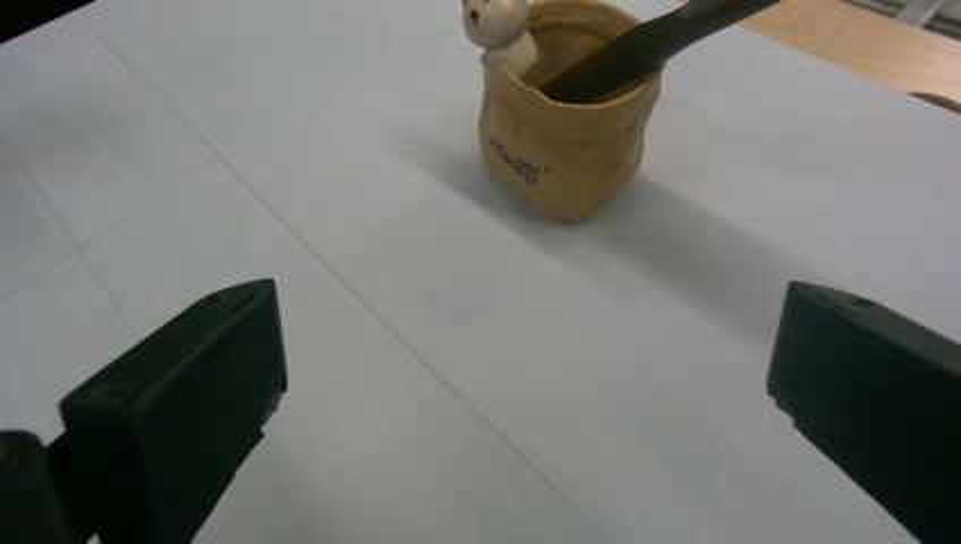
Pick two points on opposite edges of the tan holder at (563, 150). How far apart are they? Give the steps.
Physical size ≈ 7.2 cm
Opposite edges: (486, 86), (644, 128)
Apparent size = sqrt((644 - 486)^2 + (128 - 86)^2) = 163 px
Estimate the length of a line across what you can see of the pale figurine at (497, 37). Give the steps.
Physical size ≈ 2.6 cm
Opposite edges: (470, 37), (531, 37)
Apparent size = 531 - 470 = 61 px
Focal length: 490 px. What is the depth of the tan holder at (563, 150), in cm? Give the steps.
Depth = focal length * physical size / apparent size = 490 * 7.2 / 163 = 21.6 cm
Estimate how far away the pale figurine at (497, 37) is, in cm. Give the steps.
Depth = focal length * physical size / apparent size = 490 * 2.6 / 61 = 20.9 cm
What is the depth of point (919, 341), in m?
0.070
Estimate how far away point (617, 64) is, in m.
0.200
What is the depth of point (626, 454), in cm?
19.7
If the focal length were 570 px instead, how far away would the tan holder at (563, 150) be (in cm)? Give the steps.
Depth = focal length * physical size / apparent size = 570 * 7.2 / 163 = 25.2 cm
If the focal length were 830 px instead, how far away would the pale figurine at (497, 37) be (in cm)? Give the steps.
Depth = focal length * physical size / apparent size = 830 * 2.6 / 61 = 35.4 cm
